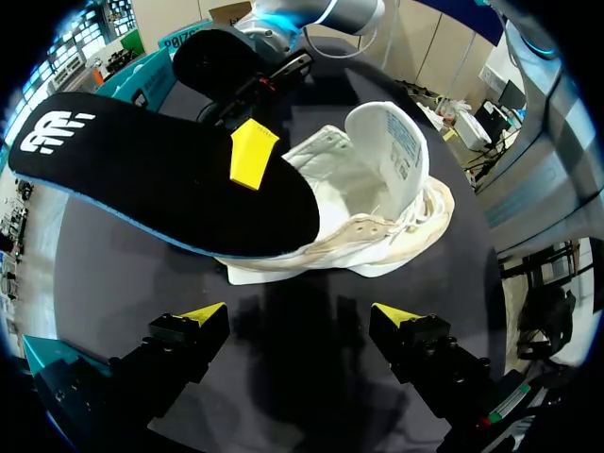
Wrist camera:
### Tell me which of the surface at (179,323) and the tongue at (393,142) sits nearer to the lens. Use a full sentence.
Between the surface at (179,323) and the tongue at (393,142), the one that comes first in depth is the surface at (179,323).

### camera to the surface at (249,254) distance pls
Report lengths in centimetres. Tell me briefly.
The depth of the surface at (249,254) is 10.0 centimetres.

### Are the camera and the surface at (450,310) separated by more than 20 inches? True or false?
False.

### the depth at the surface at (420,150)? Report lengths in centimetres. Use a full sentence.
The surface at (420,150) appears at a camera distance of 7.9 centimetres.

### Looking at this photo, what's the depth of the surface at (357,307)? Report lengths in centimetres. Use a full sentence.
The surface at (357,307) has a depth from the camera of 20.3 centimetres.

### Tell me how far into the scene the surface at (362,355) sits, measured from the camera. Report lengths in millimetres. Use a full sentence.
The camera sees the surface at (362,355) at a depth of 182 millimetres.

